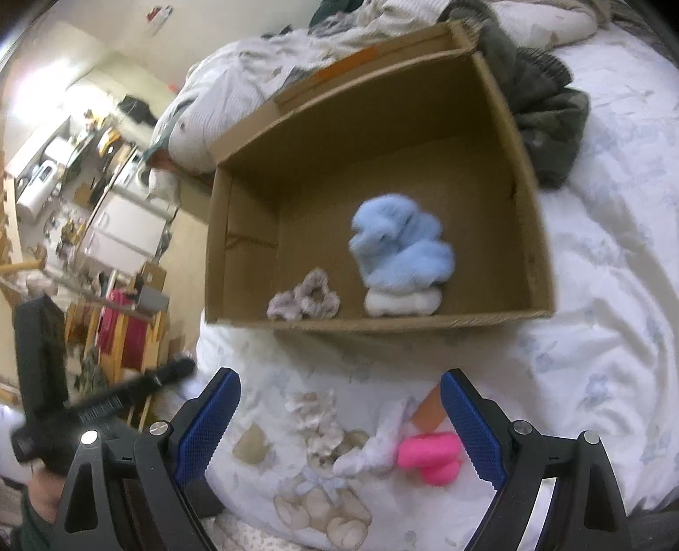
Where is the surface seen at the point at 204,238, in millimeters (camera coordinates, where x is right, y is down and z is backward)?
(-945, -271, -1744)

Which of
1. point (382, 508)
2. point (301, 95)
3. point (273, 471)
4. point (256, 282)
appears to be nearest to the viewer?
point (382, 508)

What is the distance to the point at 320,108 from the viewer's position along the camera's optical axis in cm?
20.5

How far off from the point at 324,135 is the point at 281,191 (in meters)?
0.132

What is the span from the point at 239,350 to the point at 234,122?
1.444ft

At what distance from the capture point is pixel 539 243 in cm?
11.5

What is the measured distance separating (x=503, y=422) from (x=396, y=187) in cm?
24.0

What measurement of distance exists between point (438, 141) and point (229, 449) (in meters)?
0.433

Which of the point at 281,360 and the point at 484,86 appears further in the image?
the point at 281,360

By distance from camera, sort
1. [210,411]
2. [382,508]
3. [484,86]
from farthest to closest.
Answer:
[382,508], [484,86], [210,411]

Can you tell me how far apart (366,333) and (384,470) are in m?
0.123

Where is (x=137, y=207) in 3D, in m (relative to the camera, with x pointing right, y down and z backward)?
(-2.066, -0.743, -2.178)

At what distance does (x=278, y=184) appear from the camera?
337 millimetres

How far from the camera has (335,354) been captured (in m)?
0.255

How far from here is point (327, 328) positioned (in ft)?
0.558

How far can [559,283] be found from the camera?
0.555 ft

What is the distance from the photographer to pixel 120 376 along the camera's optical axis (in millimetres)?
1121

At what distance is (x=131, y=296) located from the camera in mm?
1574

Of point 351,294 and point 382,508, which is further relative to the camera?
point 351,294

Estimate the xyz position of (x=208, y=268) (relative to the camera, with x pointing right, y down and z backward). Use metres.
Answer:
(-0.134, -0.009, -0.258)

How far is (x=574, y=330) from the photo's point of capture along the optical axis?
145mm

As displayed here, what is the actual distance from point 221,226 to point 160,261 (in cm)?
254.4

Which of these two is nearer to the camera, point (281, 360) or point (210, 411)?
point (210, 411)
